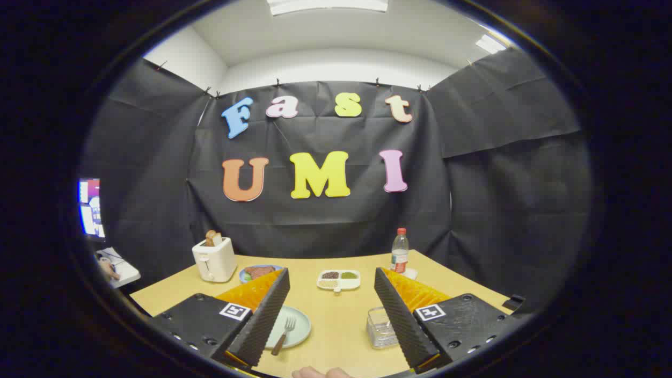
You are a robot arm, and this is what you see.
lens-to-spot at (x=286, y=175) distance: 39.3 inches
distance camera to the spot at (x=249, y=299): 2.9 inches
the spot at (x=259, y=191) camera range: 37.9 inches
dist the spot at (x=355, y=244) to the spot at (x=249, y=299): 39.2 inches
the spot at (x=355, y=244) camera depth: 39.5 inches
